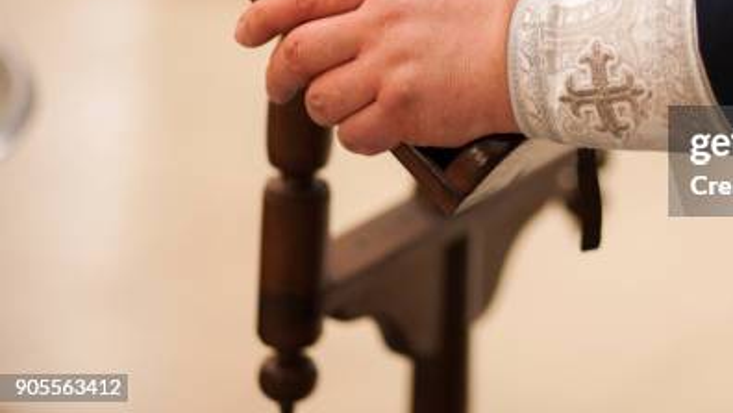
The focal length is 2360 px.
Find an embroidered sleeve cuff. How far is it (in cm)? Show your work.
Position in the image: (608, 56)
Opposite edges: (515, 113), (695, 2)
Apparent size = √((695 − 515)² + (113 − 2)²) = 211 px
Real size ≈ 8.5 cm
Depth = focal length × real size / apparent size = 2360 × 8.5 / 211 = 95.1 cm
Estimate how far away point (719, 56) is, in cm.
92.8
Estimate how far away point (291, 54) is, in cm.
95.8
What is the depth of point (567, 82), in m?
0.949
